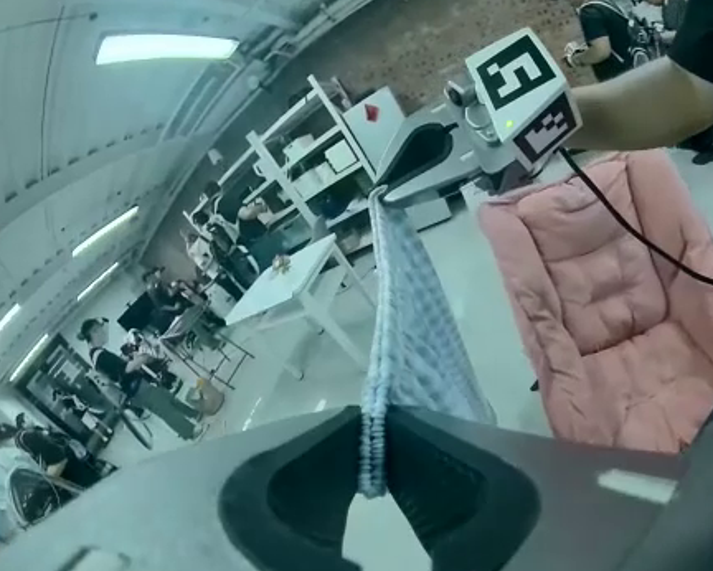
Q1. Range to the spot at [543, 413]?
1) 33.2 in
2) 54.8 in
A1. 1

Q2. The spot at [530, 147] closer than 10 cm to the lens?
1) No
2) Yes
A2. 1

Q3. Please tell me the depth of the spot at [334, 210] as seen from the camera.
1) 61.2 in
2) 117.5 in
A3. 2

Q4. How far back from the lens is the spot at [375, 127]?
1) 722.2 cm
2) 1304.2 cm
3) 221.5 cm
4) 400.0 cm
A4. 3

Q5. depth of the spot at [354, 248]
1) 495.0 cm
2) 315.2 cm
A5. 2

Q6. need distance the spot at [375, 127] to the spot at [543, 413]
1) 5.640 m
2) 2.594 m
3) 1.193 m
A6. 2

